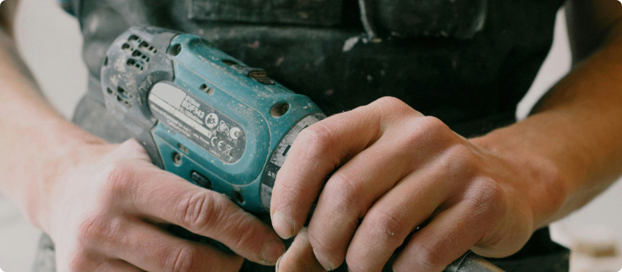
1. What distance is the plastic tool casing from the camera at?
12.8 inches.
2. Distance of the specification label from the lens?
12.8 inches.
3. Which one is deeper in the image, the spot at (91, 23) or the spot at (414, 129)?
The spot at (91, 23).
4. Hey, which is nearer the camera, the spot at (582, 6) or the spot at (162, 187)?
The spot at (162, 187).
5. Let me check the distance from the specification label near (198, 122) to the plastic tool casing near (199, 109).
0.3 inches.
